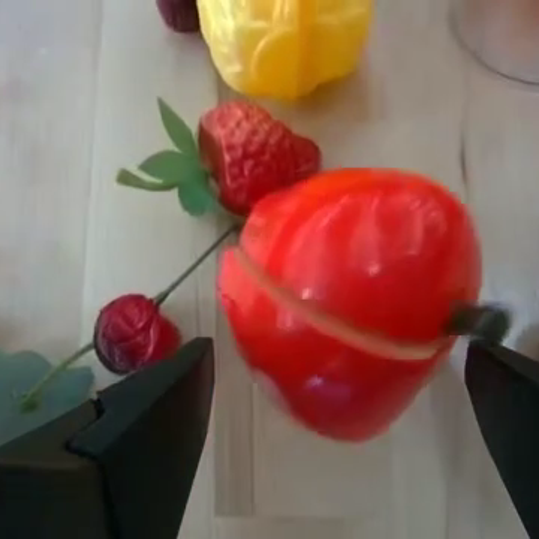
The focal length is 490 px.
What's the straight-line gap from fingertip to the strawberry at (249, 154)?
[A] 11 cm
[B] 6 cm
[B]
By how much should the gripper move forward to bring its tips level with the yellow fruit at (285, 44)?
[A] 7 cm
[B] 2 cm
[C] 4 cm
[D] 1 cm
[C]
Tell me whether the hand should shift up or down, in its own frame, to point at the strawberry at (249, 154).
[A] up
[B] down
[A]
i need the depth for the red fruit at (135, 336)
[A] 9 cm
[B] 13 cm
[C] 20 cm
[B]
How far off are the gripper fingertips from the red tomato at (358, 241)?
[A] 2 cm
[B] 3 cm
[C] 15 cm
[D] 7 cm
[B]
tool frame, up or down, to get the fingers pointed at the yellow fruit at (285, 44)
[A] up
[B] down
[A]
